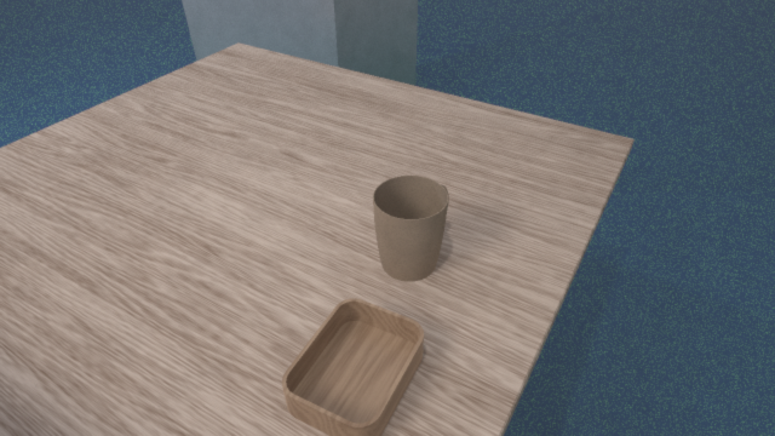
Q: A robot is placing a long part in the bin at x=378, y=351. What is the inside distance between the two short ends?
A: 13.9 centimetres
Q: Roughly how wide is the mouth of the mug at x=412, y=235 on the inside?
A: 9.4 centimetres
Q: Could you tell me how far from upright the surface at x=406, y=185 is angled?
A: 1°
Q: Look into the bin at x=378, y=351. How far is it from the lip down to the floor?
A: 3.6 centimetres
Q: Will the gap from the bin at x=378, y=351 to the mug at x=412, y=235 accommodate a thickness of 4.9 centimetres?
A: yes
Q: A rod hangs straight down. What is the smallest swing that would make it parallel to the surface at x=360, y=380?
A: 90°
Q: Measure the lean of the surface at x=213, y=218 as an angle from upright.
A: 90°
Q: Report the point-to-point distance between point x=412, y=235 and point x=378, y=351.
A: 14.6 centimetres
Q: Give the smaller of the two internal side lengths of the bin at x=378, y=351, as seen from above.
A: 10.5 centimetres
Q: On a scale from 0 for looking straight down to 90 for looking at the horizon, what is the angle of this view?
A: 51°
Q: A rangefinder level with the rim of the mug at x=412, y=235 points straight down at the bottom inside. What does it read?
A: 11.2 centimetres
